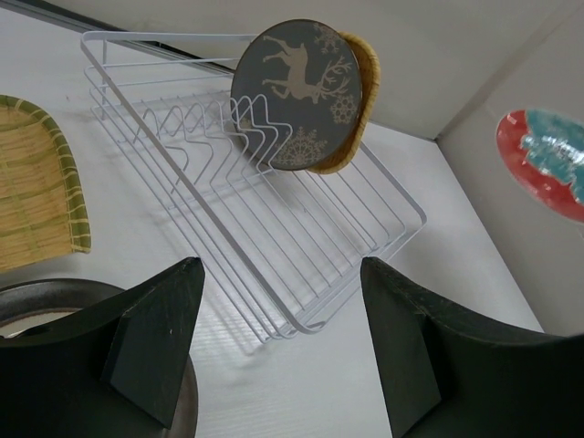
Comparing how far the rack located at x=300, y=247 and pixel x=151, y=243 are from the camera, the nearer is pixel x=151, y=243.
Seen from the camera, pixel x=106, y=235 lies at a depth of 387 millimeters.
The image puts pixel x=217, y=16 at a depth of 613 millimeters.
